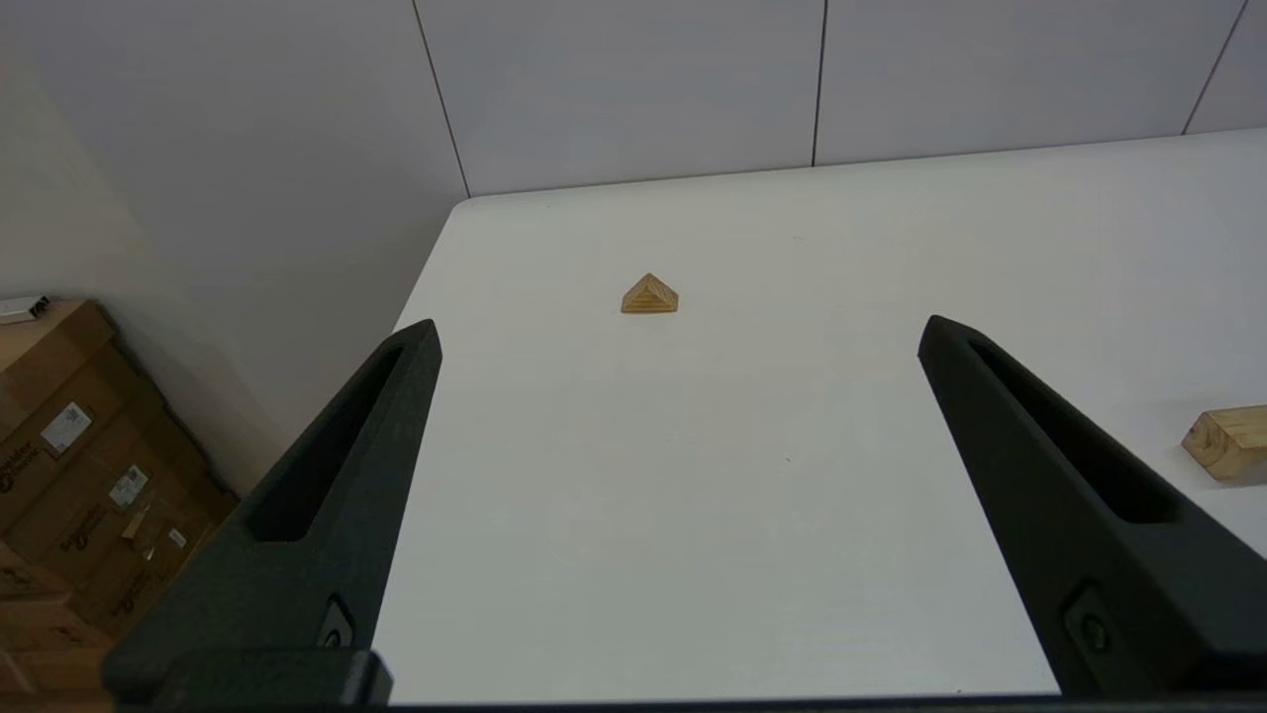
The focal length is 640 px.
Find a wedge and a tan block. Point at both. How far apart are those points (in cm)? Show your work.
Wedge: at (649, 295), depth ≈ 53.7 cm
Tan block: at (1227, 443), depth ≈ 35.5 cm
Offset in the image plane ≈ 33.8 cm
Depth offset = 53.7 − 35.5 = 18.2 cm
Total distance = √(offset in the image plane² + depth offset²) = √(33.8² + 18.2²) = 38.4 cm
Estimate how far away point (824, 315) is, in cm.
51.8
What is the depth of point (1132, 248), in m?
0.557
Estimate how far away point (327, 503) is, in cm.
7.7
